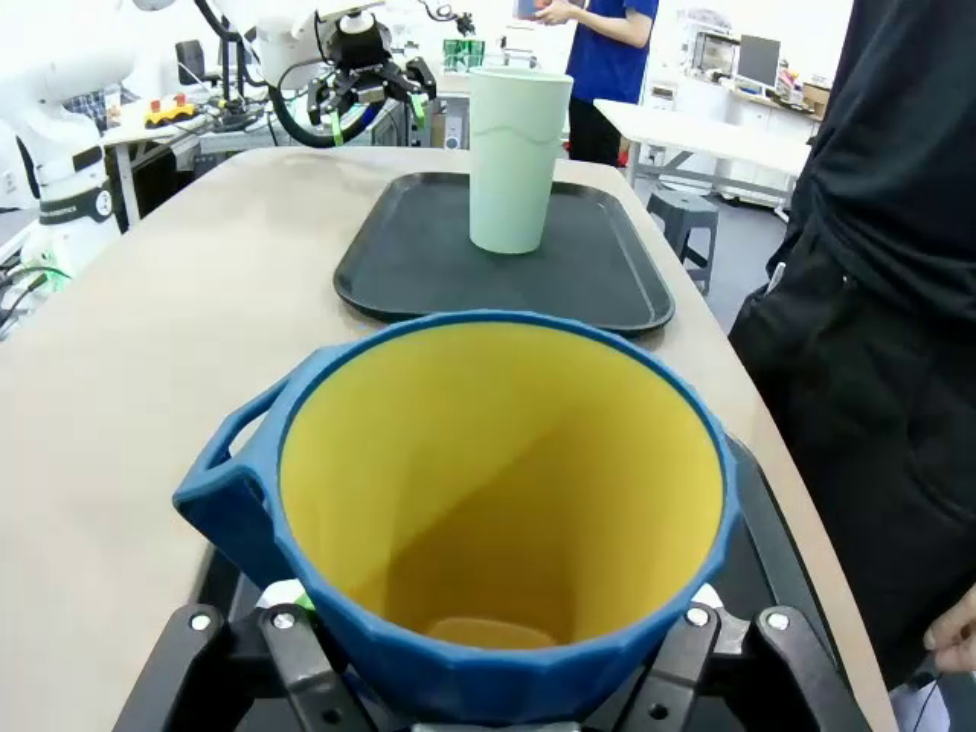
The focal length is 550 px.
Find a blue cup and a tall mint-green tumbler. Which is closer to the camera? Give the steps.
Blue cup: at (493, 494), depth ≈ 15.1 cm
Tall mint-green tumbler: at (520, 105), depth ≈ 40.3 cm
Comparison: 15.1 < 40.3
Closer to the camera: blue cup
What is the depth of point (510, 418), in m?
0.138
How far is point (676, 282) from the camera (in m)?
0.481
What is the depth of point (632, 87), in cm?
172.9
